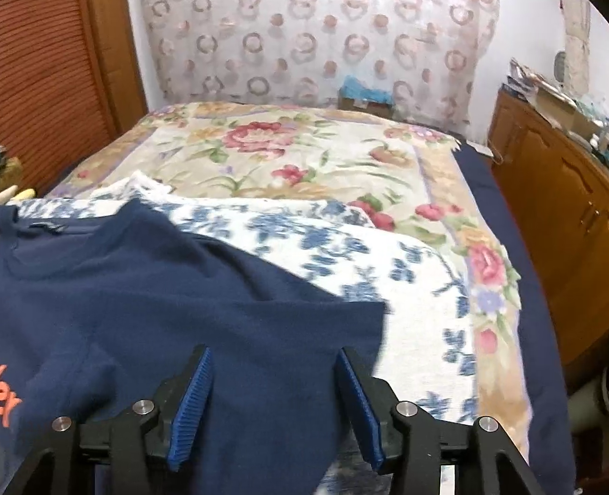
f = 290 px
**Report the depth value at the point at 422,317. Report lengths in m. Tell me briefly.**
Roughly 0.15 meters.

**Which one is less deep in the scene, the point at 242,77 or the point at 428,77? Tell me briefly.**
Looks like the point at 428,77.

**In terms of distance from the camera, by what margin does the point at 366,172 exceed the point at 150,252, in m? Tell me briefly.**
0.62 meters.

**If I drew a straight line from the point at 366,172 to the point at 428,77, how long would it be, in m? Tell me briefly.**
approx 1.20 meters

**What's the camera depth reading for the point at 281,66, in m? Answer in a sentence.**
It's about 1.57 meters away.

**If you stretched a string from the point at 422,317 straight to the point at 144,99, how long would it be, in m? Tell me briefly.**
About 2.32 meters apart.

